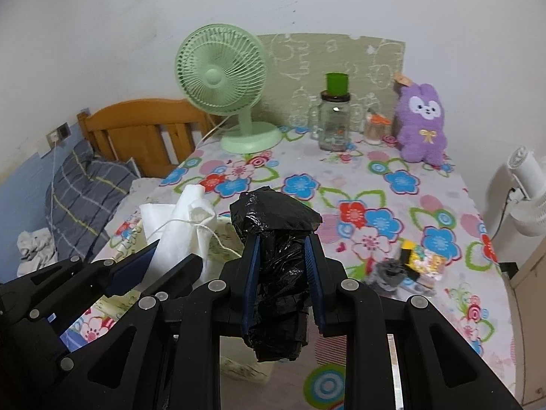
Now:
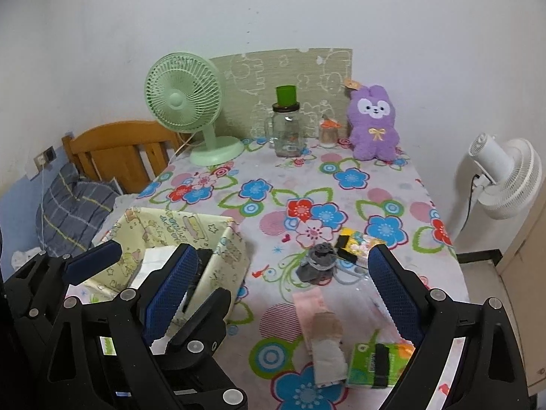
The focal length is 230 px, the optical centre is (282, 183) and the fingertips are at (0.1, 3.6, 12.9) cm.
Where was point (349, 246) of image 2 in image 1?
[412, 262]
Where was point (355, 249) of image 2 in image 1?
[419, 265]
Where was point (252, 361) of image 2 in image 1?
[307, 391]
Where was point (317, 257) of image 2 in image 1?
[388, 276]
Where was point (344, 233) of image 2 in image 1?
[406, 247]
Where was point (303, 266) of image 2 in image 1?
[369, 285]
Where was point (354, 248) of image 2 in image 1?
[417, 264]
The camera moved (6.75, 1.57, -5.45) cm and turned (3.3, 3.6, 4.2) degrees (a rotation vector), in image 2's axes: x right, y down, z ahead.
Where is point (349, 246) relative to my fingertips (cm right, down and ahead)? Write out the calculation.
In image 1: (412, 262)
Lens distortion: too large to triangulate
Estimated depth ≈ 32.1 cm
Right of the camera ≈ 9.9 cm
Down from the camera ≈ 9.2 cm
Offset = (right, down, depth) − fingertips = (9.9, 9.2, 32.1) − (0.1, 3.6, 12.9) = (9.8, 5.6, 19.2) cm
Would closing now pinch that exact spot? no
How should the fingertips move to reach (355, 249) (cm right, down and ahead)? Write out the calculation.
In image 1: (419, 265)
Lens distortion: too large to triangulate
Estimated depth ≈ 31.4 cm
Right of the camera ≈ 10.8 cm
Down from the camera ≈ 9.6 cm
Offset = (right, down, depth) − fingertips = (10.8, 9.6, 31.4) − (0.1, 3.6, 12.9) = (10.7, 6.0, 18.5) cm
Would closing now pinch that exact spot? no
